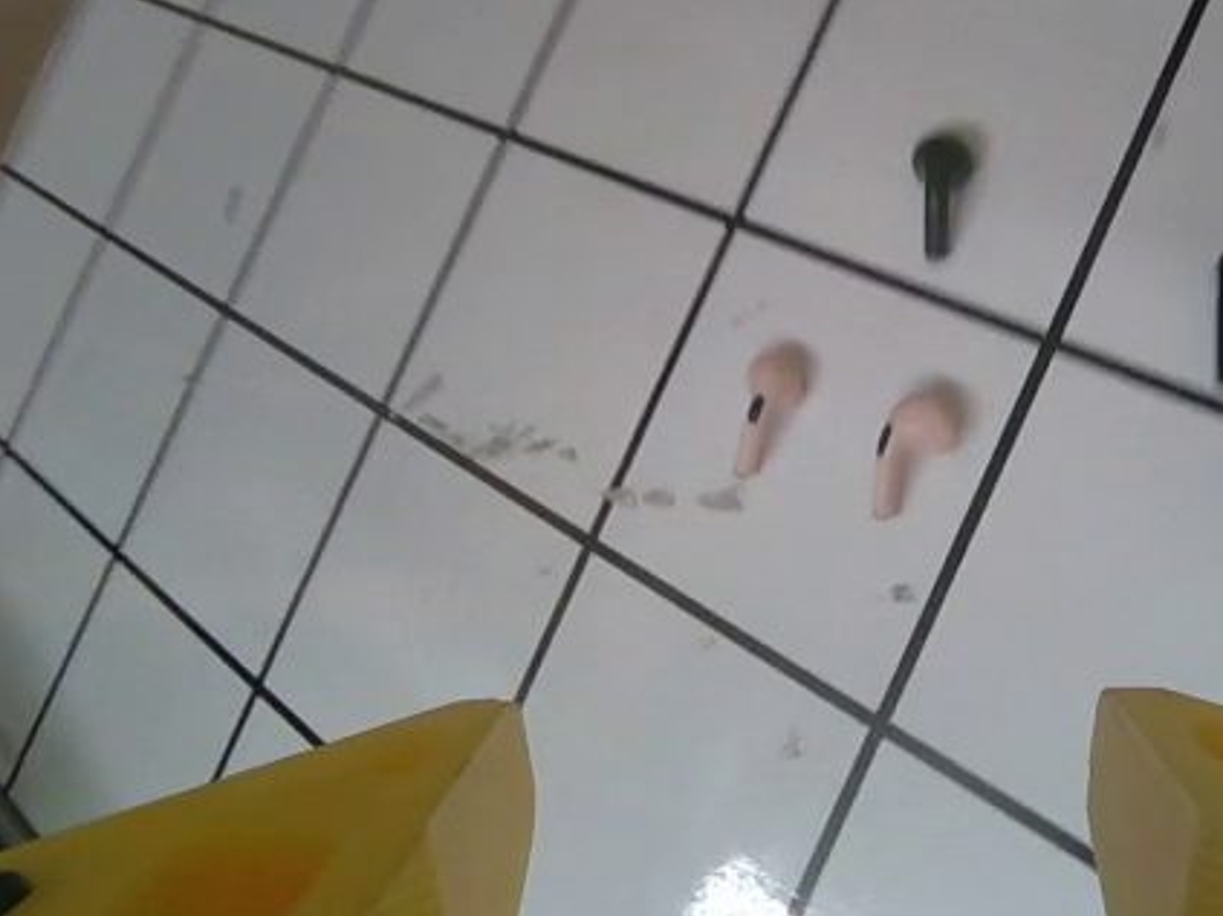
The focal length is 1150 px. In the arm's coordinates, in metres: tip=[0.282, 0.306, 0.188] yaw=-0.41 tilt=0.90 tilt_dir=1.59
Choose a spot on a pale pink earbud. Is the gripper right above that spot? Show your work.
Pale pink earbud: at (920, 429)
Going straight down, the gripper lands at: (1197, 726)
Gap right in the image ≈ -0.055 m
Gap up in the image ≈ 0.070 m
Image right, in the arm's axes = (cos(yaw), sin(yaw)) = (cos(-0.41), sin(-0.41)) = (0.917, -0.399)
Image up, in the arm's axes = (-sin(yaw), cos(yaw)) = (0.399, 0.917)
Move = gap right × image right + gap up × image up = -0.055 × (0.917, -0.399) + 0.070 × (0.399, 0.917) = (-0.023, 0.086) m
Goal = tip + move = (0.282, 0.306) + (-0.023, 0.086) = (0.259, 0.392) m
Distance to move = √((-0.023)² + 0.086²) = 0.089 m
Lined up (within 0.02 m)? 0.089 ≥ 0.02, so no
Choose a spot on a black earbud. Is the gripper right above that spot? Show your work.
Black earbud: at (941, 160)
Going straight down, the gripper lands at: (1197, 726)
Gap right in the image ≈ -0.044 m
Gap up in the image ≈ 0.138 m
Image right, in the arm's axes = (cos(yaw), sin(yaw)) = (cos(-0.41), sin(-0.41)) = (0.917, -0.399)
Image up, in the arm's axes = (-sin(yaw), cos(yaw)) = (0.399, 0.917)
Move = gap right × image right + gap up × image up = -0.044 × (0.917, -0.399) + 0.138 × (0.399, 0.917) = (0.015, 0.144) m
Goal = tip + move = (0.282, 0.306) + (0.015, 0.144) = (0.297, 0.450) m
Distance to move = √(0.015² + 0.144²) = 0.145 m
Lined up (within 0.02 m)? 0.145 ≥ 0.02, so no
